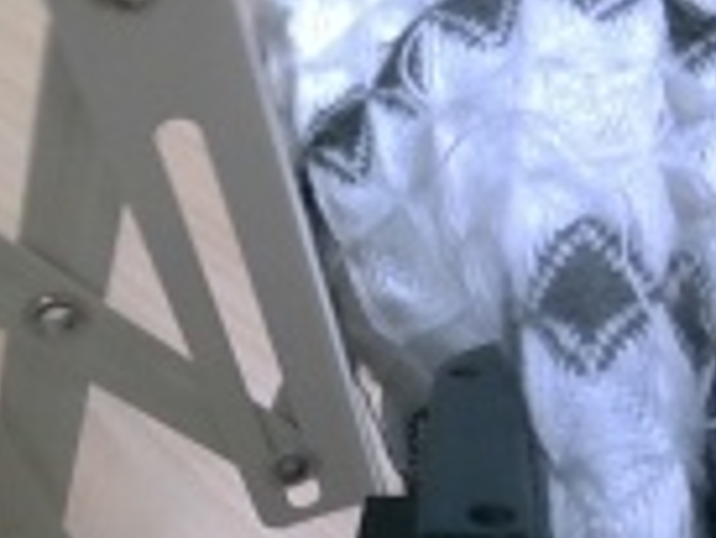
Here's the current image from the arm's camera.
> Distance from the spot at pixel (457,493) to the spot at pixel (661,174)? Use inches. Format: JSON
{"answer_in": 1.5}
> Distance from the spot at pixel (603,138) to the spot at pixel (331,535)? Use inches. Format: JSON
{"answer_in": 7.1}
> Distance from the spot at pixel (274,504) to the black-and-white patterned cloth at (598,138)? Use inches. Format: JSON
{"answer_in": 5.8}
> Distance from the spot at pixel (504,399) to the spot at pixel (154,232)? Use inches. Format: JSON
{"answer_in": 3.7}
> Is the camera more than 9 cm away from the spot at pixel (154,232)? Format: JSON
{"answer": true}
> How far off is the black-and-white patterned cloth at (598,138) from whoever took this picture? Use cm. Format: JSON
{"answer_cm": 10.0}
